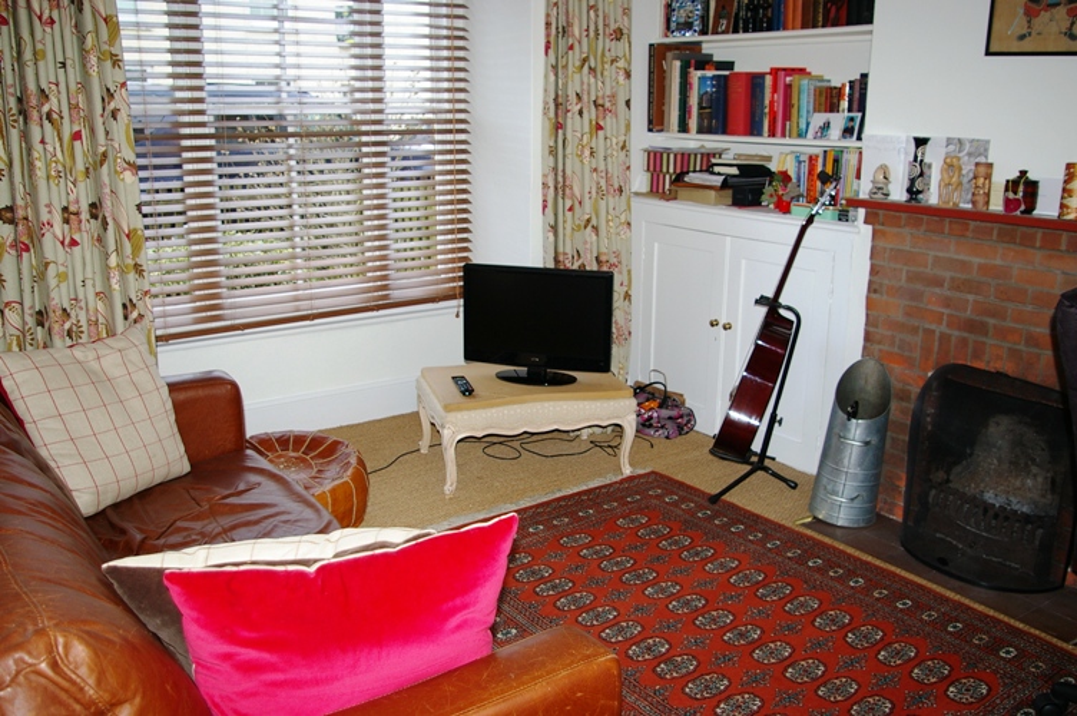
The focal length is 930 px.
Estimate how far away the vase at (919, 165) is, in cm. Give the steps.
Opposite edges: (923, 136), (916, 202)
True size: about 19.7 cm
Size in pixels = sqrt((923 - 916)^2 + (202 - 136)^2) = 66 px
Depth = focal length * true size / size in pixels = 930 * 19.7 / 66 = 277.6 cm
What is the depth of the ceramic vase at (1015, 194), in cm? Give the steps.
Opposite edges: (1020, 170), (1012, 214)
True size: about 12.4 cm
Size in pixels = sqrt((1020 - 1012)^2 + (214 - 170)^2) = 45 px
Depth = focal length * true size / size in pixels = 930 * 12.4 / 45 = 256.3 cm
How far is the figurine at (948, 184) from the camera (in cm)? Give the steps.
Opposite edges: (952, 155), (949, 207)
True size: about 15.1 cm
Size in pixels = sqrt((952 - 949)^2 + (207 - 155)^2) = 52 px
Depth = focal length * true size / size in pixels = 930 * 15.1 / 52 = 270.1 cm
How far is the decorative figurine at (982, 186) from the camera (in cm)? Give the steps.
Opposite edges: (983, 161), (978, 210)
True size: about 13.8 cm
Size in pixels = sqrt((983 - 978)^2 + (210 - 161)^2) = 49 px
Depth = focal length * true size / size in pixels = 930 * 13.8 / 49 = 261.9 cm
